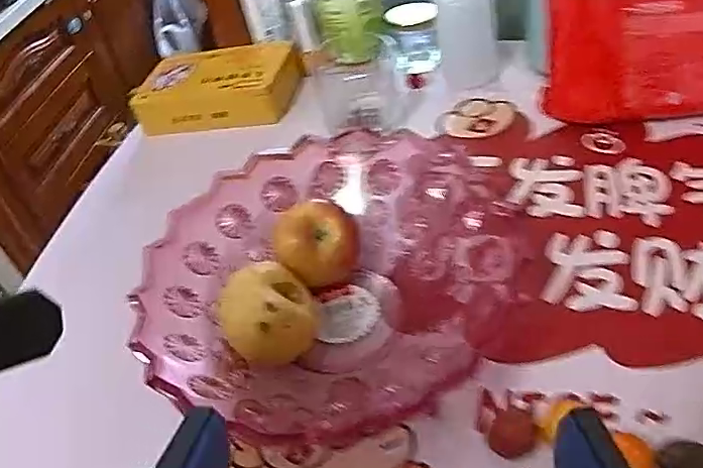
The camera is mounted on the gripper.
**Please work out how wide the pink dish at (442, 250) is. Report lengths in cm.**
From the image, the width of the pink dish at (442, 250) is estimated at 26.4 centimeters.

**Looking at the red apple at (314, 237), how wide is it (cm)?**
The red apple at (314, 237) is approximately 6.2 centimeters in width.

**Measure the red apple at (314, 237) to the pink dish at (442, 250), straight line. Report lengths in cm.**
The vector from the red apple at (314, 237) to the pink dish at (442, 250) has a length of 9.4 centimeters.

